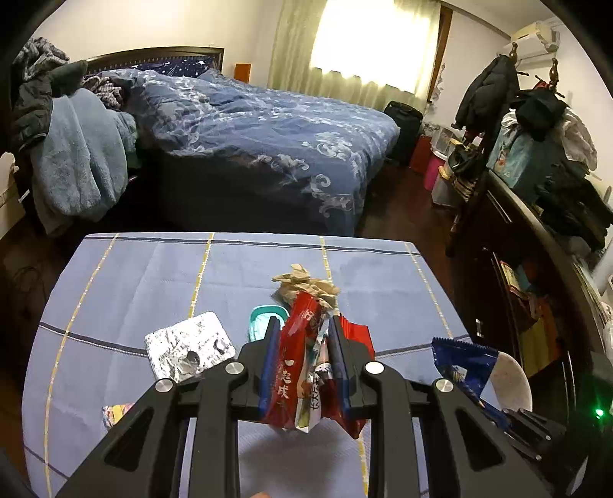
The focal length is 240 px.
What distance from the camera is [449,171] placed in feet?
5.155

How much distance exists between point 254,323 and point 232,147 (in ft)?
1.345

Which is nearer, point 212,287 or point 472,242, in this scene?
point 212,287

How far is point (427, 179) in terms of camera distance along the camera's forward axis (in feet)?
6.824

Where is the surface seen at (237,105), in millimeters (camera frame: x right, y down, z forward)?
(-224, -543, 656)

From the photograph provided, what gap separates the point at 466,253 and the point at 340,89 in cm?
250.3

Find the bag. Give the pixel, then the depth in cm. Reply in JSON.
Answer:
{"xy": [464, 364], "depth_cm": 13.3}

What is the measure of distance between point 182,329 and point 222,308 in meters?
0.050

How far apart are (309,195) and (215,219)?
0.267m

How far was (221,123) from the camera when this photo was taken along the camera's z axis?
1.749ft

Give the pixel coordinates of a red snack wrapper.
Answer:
(291, 368)

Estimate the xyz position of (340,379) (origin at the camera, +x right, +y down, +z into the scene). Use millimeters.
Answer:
(14, 42, 77)

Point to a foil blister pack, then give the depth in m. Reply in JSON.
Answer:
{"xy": [190, 351], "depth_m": 0.184}

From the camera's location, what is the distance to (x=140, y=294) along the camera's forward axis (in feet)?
0.718

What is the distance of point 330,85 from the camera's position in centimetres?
231.8

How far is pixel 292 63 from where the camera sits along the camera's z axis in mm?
2244

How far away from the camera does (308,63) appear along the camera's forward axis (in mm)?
2189

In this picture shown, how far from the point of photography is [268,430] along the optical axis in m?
0.155

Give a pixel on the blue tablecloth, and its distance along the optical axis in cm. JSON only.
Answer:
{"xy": [153, 276], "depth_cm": 24.0}

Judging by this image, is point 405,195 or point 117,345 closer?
point 117,345

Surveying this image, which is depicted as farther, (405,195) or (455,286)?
(405,195)

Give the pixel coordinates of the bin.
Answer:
(513, 383)
